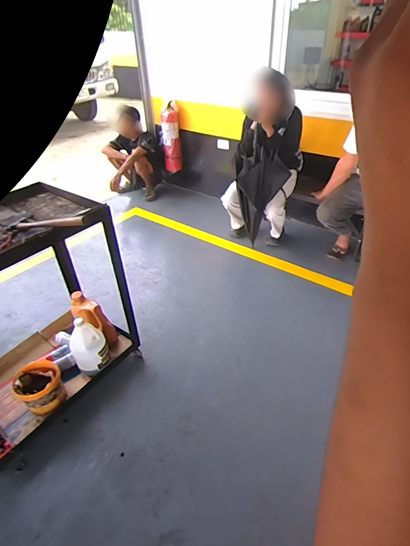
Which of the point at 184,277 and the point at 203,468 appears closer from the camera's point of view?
the point at 203,468

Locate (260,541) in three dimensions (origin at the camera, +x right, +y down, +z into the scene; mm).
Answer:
(184, 886, 1068)

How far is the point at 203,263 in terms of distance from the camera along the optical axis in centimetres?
223.5

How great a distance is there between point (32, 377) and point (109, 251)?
1.955 ft

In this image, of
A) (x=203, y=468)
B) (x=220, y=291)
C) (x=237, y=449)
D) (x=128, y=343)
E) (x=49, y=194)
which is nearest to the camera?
(x=203, y=468)

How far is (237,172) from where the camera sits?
79.23 inches

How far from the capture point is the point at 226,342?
1717mm

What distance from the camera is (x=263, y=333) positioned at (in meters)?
1.759

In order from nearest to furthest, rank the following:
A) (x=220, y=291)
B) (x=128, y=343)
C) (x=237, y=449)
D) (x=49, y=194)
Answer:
(x=237, y=449) < (x=49, y=194) < (x=128, y=343) < (x=220, y=291)

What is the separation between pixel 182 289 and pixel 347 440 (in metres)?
1.882

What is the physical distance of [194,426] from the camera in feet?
4.252

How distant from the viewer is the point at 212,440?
1272 millimetres

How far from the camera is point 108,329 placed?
156.6 cm

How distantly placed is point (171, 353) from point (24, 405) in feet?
2.091

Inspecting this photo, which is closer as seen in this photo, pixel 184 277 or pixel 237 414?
pixel 237 414

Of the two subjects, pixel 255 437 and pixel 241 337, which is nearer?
pixel 255 437

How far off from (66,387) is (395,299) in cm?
147.3

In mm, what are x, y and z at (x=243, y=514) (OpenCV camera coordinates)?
(128, 812, 1092)

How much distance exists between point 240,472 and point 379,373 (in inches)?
49.58

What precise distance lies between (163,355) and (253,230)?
1.040 meters

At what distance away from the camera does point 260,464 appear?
4.131ft

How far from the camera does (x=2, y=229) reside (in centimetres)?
116.6

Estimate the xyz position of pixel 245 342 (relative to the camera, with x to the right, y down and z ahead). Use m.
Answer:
(0.212, 0.362, 1.710)
